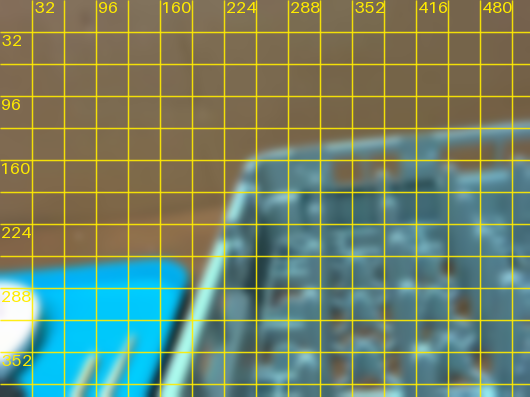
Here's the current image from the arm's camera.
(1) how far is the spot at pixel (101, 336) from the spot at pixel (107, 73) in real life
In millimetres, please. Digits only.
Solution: 301
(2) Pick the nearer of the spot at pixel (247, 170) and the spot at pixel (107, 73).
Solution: spot at pixel (247, 170)
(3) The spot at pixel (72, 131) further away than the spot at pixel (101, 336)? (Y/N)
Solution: Y.
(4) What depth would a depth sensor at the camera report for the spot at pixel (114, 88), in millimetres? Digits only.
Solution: 600
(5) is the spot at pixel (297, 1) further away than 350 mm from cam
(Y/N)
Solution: Y.
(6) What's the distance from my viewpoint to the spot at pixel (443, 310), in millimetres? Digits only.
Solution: 363
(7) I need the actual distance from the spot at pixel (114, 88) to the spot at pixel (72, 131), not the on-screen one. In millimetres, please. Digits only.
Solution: 79
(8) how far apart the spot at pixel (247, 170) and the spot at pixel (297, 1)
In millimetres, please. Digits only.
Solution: 211
